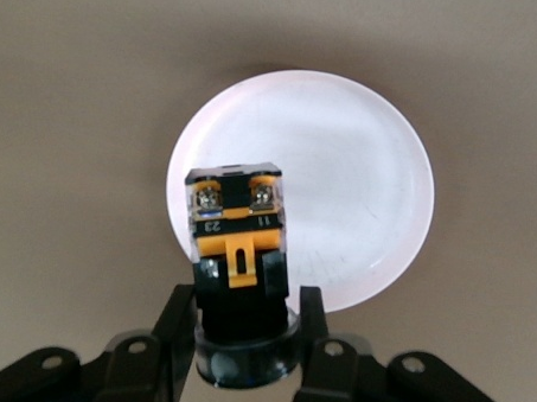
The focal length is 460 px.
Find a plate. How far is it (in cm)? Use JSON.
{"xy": [350, 155], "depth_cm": 31.4}
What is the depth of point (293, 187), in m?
0.325
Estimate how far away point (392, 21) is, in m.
0.290
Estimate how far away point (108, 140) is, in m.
0.331
